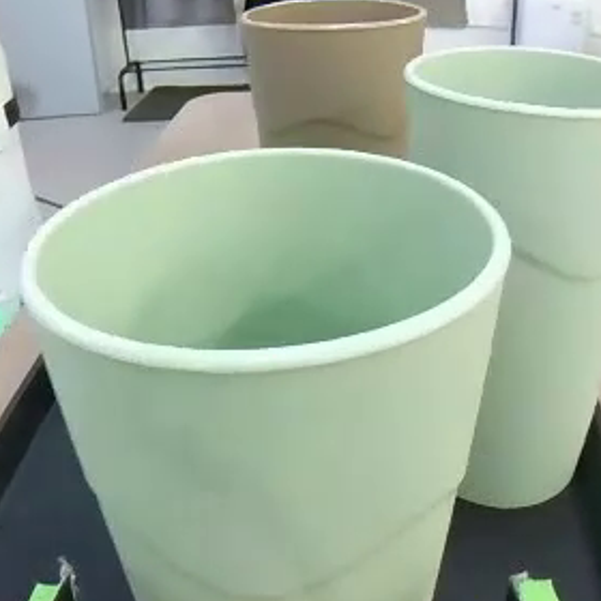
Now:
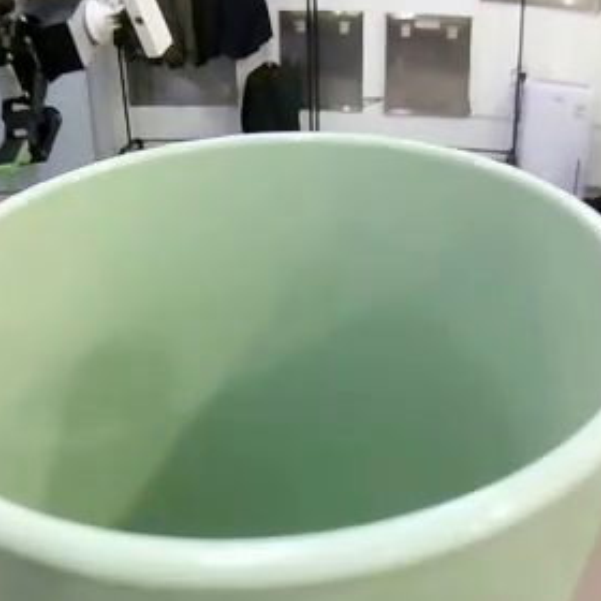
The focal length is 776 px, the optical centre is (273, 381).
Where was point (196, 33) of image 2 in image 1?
out of view
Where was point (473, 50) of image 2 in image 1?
out of view
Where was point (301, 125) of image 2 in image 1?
hidden
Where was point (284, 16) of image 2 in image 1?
out of view
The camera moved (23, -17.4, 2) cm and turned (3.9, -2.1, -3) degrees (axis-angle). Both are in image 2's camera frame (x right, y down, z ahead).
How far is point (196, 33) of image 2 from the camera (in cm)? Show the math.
Match in image 1: out of view, so can't triangulate
Depth ~ 346.0 cm
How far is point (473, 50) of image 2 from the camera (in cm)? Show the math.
Match in image 1: out of view, so can't triangulate
Depth ~ 349.0 cm
